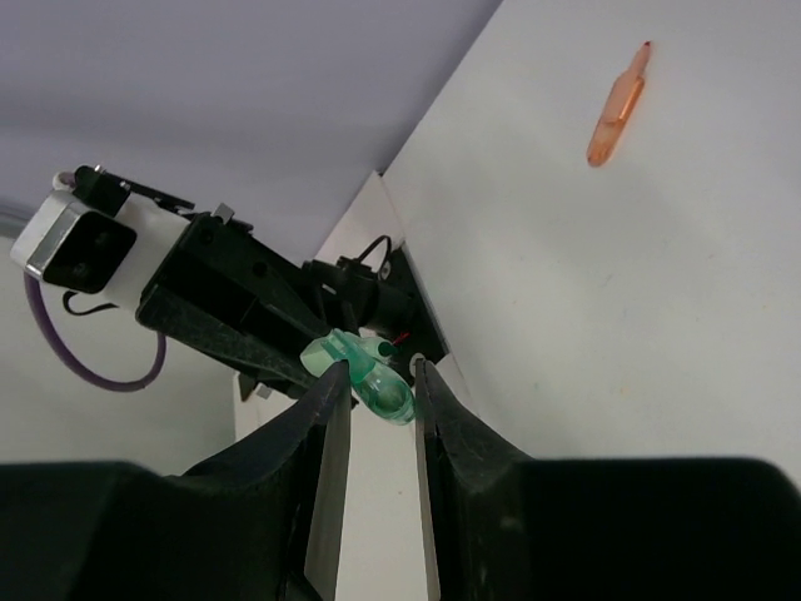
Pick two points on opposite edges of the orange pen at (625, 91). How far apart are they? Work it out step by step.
Real size: about 12.1 cm
Edges: (590, 165), (649, 42)
Size in the image = sqrt((649 - 590)^2 + (165 - 42)^2) = 136 px
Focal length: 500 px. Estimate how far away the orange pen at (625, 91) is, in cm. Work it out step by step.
Distance from the camera = focal length * real size / size in the image = 500 * 12.1 / 136 = 44.5 cm
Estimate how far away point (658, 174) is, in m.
0.415
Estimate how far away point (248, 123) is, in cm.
73.0
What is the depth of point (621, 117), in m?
0.451
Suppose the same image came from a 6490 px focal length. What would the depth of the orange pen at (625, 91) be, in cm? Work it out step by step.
Distance from the camera = focal length * real size / size in the image = 6490 * 12.1 / 136 = 577.4 cm
